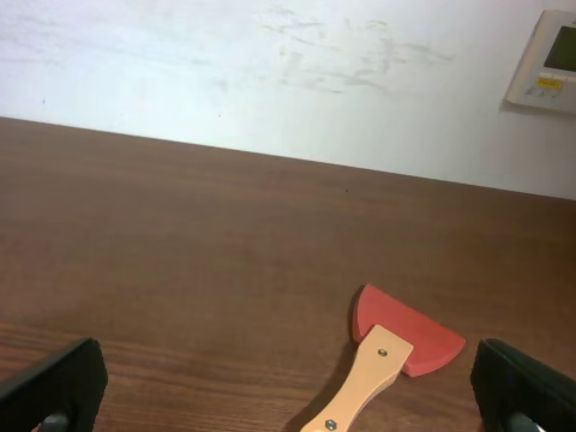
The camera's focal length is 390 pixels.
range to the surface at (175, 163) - 55.2 cm
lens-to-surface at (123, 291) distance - 33.4 cm
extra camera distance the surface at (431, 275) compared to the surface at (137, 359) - 14.2 cm
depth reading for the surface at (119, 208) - 43.7 cm
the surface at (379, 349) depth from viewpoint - 30.1 cm
